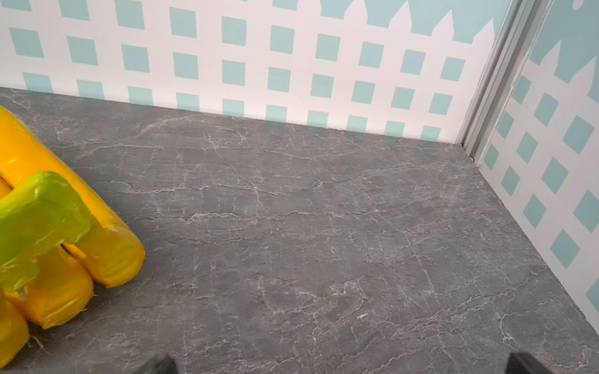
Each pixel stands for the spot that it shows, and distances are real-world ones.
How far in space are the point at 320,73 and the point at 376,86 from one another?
81 millimetres

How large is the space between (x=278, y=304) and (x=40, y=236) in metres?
0.15

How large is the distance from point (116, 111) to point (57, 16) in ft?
0.42

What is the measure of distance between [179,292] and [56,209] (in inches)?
4.76

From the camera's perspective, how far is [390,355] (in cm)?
22.6

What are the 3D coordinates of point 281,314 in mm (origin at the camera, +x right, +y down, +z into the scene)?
(-11, 83, 244)

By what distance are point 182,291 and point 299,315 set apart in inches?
3.24

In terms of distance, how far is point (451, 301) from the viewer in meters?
0.26

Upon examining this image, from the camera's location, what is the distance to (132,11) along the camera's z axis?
0.44m

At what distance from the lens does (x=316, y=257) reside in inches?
11.32

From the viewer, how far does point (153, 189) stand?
33.2 cm

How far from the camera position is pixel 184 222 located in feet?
1.00

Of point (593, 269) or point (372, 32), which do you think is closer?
point (593, 269)

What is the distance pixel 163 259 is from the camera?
0.27 metres

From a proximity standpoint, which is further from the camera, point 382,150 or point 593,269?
point 382,150

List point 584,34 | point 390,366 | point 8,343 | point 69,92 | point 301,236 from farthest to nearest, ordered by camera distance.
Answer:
point 69,92, point 584,34, point 301,236, point 390,366, point 8,343

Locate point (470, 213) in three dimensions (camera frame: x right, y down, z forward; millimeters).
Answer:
(188, 27, 356)

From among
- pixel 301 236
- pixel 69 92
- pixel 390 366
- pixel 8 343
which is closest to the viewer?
pixel 8 343

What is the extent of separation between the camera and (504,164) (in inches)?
17.78

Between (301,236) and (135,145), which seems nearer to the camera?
(301,236)

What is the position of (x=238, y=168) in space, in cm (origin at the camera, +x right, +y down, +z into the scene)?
(-6.1, -1.8, 37.1)

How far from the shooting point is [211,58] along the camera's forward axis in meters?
0.47

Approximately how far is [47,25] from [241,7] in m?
0.23
